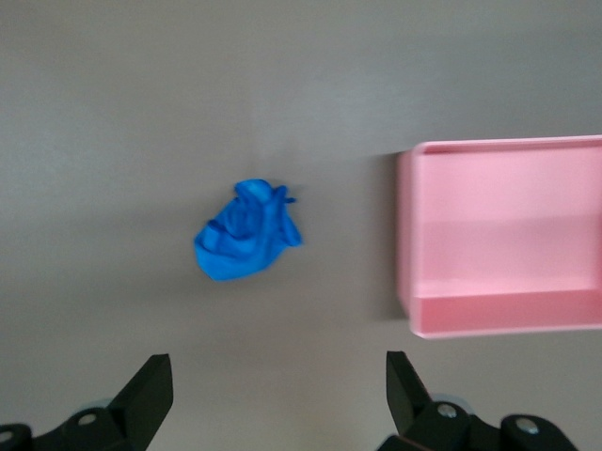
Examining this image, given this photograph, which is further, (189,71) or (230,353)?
(230,353)

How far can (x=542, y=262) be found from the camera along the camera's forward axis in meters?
0.536

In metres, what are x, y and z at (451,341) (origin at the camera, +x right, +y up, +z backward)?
(0.231, -0.179, -0.564)

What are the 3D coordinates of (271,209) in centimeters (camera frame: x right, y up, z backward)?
(-4.3, 2.3, -49.1)

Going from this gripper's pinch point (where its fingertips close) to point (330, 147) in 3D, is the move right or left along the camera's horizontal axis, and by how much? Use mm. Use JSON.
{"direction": "right", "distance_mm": 48}

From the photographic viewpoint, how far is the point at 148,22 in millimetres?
465

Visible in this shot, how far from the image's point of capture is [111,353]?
560mm

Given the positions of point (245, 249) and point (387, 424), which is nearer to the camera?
point (245, 249)

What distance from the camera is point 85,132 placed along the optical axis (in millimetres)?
492

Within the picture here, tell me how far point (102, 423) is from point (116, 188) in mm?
469

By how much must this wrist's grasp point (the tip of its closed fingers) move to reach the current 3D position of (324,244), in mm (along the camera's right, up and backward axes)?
(42, 34, -367)

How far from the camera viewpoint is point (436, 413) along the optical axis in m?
0.103

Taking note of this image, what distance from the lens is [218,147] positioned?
1.642ft

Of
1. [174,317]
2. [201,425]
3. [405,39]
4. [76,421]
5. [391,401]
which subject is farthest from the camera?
[201,425]

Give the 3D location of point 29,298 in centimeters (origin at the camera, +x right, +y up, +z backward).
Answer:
(-40.9, -10.7, -53.9)

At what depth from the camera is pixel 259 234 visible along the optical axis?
0.501 metres

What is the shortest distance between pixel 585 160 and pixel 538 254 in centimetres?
14.6

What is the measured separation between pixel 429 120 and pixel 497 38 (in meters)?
0.134

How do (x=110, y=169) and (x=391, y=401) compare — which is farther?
(x=110, y=169)

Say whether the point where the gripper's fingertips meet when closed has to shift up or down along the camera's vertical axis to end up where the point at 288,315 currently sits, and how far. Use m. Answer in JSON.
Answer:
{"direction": "down", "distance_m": 0.074}

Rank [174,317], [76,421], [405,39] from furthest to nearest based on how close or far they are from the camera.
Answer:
1. [174,317]
2. [405,39]
3. [76,421]

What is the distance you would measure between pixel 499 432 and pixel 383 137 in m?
0.441

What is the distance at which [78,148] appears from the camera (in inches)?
19.53

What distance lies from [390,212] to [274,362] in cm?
29.2

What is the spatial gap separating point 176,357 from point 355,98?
1.535 ft

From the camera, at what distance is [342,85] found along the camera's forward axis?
0.485m

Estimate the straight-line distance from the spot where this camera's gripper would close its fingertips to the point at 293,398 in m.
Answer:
0.470
